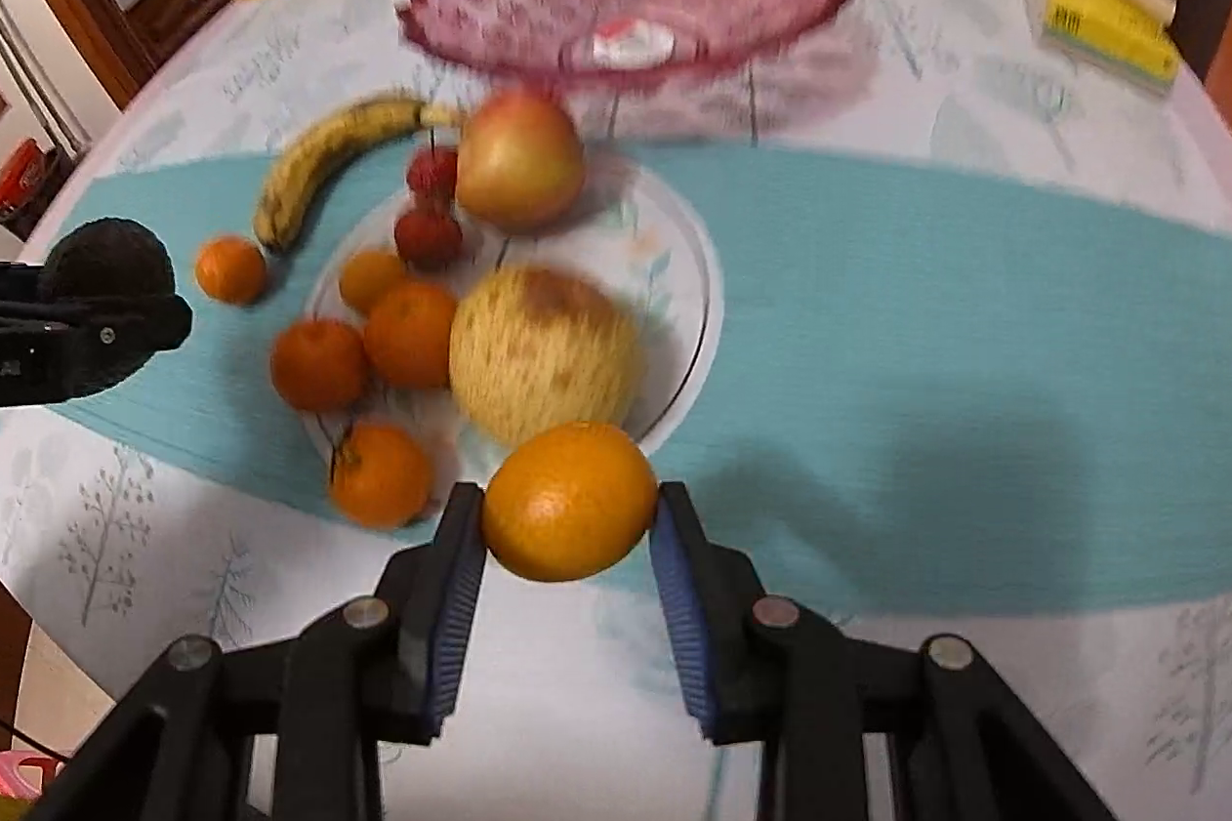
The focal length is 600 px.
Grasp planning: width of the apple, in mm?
around 58 mm
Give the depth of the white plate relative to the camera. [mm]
around 263 mm
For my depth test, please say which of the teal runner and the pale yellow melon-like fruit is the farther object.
the teal runner
